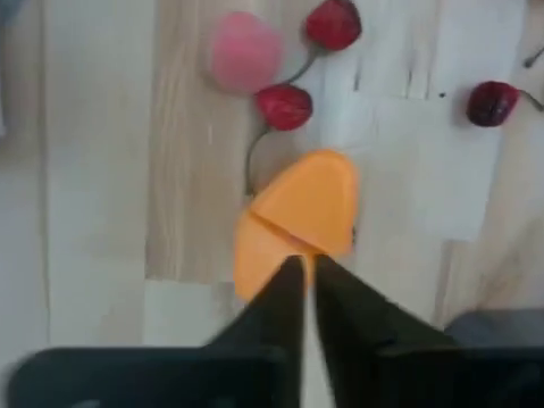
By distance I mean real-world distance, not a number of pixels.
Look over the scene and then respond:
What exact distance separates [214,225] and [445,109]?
13.0 cm

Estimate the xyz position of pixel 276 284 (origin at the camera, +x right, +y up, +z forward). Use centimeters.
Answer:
(0.1, -1.8, 8.3)

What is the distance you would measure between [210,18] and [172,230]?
9.8 centimetres

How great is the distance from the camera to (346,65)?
174mm

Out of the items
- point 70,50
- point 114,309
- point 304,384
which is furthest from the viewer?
point 304,384

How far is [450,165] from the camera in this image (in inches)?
7.53

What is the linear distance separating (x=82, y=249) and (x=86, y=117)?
6.1 cm

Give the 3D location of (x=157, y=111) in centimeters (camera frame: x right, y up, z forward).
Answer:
(-5.2, 4.1, 16.6)

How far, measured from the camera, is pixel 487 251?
0.670ft

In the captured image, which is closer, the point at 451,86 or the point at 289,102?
the point at 289,102

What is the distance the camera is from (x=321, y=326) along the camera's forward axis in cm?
8.8

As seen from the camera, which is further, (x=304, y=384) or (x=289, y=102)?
(x=304, y=384)

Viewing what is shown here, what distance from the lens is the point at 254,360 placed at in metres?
0.035

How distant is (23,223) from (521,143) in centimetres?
25.2

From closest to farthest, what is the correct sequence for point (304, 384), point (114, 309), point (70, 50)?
1. point (70, 50)
2. point (114, 309)
3. point (304, 384)

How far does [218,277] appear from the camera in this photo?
185 mm

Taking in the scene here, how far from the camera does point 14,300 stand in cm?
17.3

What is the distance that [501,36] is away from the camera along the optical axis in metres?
0.182

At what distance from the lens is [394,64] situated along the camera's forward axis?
0.177m

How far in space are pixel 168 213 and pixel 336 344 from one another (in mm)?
120

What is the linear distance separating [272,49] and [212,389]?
137mm

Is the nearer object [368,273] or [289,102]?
[289,102]

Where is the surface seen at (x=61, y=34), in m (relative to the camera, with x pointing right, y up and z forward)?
(-0.089, 0.072, 0.155)
